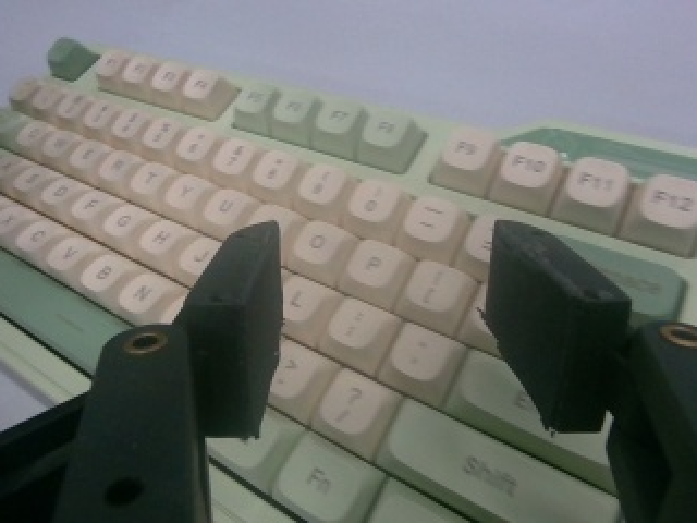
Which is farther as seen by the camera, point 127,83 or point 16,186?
point 127,83

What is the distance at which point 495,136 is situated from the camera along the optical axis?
6.20 inches

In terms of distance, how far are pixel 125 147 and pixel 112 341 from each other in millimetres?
145

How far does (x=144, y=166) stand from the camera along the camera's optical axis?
178mm

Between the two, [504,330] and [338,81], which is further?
[338,81]

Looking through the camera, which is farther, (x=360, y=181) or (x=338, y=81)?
(x=338, y=81)

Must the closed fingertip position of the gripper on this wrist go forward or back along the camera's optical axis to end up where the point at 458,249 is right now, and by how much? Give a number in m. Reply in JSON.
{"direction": "forward", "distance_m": 0.021}

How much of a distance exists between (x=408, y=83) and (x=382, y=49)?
3.5 centimetres

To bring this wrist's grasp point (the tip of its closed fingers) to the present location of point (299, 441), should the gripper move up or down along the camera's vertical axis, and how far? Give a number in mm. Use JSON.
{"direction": "down", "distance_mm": 37}

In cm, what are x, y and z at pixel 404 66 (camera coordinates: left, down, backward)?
(-2.8, -9.9, -24.0)

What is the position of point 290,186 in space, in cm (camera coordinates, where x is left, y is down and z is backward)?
(1.9, -2.5, -15.7)

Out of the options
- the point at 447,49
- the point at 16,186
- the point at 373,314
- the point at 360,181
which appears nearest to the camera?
the point at 373,314

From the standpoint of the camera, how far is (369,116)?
0.540 feet

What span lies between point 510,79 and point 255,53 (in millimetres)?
143

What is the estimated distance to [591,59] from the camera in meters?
0.219

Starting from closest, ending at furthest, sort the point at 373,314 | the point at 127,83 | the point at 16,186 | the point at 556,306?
1. the point at 556,306
2. the point at 373,314
3. the point at 16,186
4. the point at 127,83

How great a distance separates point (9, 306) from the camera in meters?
0.157

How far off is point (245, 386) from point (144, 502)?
2.9cm

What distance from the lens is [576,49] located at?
22.4 cm

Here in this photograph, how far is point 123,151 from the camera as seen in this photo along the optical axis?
18.6cm

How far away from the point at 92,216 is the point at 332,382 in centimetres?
11.0

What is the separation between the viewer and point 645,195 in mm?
124

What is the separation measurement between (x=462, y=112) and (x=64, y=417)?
0.195 metres

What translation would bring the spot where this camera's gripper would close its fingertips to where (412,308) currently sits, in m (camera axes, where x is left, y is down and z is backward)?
(-0.008, 0.006, -0.016)

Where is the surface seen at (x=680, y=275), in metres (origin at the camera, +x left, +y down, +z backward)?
(-0.086, 0.004, -0.120)

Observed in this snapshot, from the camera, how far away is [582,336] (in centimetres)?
7.1

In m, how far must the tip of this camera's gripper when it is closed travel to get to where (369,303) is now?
0.023
